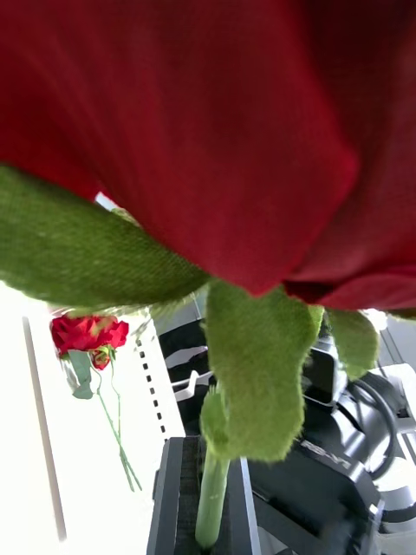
Q: hey which is further back, the point at x=111, y=366 or the point at x=61, y=447
A: the point at x=111, y=366
Q: Verify: the point at x=66, y=462 has smaller depth from the camera than the point at x=26, y=516.
A: no
Q: Depth to the point at x=117, y=535, please.
A: Approximately 20.6 inches.
Q: How far is the point at x=111, y=366 located from the point at x=26, y=516?
A: It comes to 13.2 inches.
